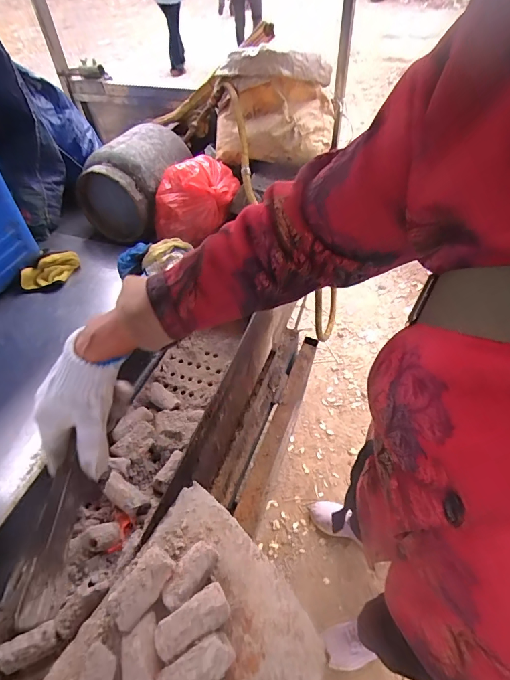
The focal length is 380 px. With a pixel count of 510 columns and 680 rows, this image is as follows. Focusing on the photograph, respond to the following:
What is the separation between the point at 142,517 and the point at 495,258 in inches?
22.79

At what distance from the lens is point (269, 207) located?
341 millimetres

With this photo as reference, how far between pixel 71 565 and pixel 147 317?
0.398m

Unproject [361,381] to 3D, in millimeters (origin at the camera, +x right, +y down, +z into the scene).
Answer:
(431, 167, 1556)

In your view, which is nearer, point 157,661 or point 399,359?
point 399,359

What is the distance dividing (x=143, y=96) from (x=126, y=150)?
0.474 meters

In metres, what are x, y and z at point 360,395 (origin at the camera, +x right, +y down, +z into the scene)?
(0.418, 0.221, 1.516)

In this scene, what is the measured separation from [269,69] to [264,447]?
0.874m

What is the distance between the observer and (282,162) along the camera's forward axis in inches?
37.84

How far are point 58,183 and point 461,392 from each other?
111.1 cm

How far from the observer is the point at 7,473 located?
62.5 cm

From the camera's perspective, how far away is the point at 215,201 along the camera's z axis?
927 mm

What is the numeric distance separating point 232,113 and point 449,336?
96.5cm

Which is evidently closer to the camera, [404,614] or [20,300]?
[404,614]

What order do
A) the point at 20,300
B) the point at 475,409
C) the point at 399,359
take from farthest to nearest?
the point at 20,300 → the point at 399,359 → the point at 475,409

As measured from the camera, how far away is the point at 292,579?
1.133 m

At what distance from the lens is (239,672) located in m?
0.413

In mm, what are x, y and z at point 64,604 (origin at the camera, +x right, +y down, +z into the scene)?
(-253, 351, 509)

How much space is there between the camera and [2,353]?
0.734 metres

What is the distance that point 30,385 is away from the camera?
703 mm

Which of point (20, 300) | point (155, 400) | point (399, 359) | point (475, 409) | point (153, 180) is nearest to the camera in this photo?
point (475, 409)

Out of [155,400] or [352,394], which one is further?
[352,394]

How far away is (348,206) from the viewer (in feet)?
0.892
